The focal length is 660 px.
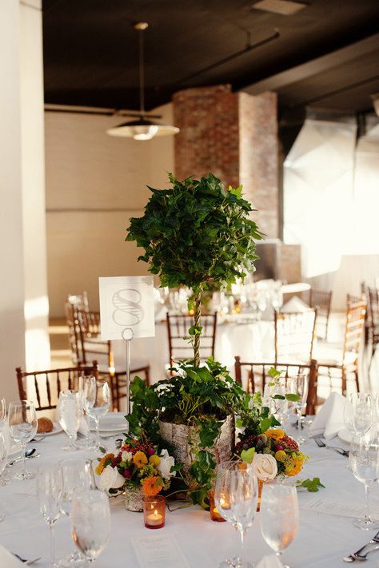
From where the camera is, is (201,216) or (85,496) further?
(201,216)

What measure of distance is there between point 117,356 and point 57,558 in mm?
4416

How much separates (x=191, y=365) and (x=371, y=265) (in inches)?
422

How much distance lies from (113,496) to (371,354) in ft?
21.8

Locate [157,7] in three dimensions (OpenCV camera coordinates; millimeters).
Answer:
(-357, -3126, 7441)

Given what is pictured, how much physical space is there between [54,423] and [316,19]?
21.7 ft

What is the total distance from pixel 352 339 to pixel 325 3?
3.87 m

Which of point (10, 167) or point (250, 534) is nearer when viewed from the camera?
point (250, 534)

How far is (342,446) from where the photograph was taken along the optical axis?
2482 mm

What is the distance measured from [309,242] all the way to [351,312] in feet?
23.4

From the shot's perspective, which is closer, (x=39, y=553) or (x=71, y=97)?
(x=39, y=553)

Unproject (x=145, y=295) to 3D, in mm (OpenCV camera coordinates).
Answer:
(-159, 40, 2359)

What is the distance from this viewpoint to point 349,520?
184 cm

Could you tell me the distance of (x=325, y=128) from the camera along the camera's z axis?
492 inches

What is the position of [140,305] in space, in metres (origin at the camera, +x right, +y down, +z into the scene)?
(-0.18, 0.08, 2.35)

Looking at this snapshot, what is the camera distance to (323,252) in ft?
42.3

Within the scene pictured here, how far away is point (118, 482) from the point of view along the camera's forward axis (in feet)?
6.18

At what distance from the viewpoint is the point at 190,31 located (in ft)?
27.2

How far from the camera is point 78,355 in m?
6.38

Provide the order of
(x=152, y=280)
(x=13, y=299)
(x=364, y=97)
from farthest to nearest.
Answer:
(x=364, y=97), (x=13, y=299), (x=152, y=280)

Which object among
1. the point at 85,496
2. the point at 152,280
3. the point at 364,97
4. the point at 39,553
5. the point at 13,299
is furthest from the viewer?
the point at 364,97

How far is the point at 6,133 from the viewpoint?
13.9 ft

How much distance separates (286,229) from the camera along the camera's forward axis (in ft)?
40.8
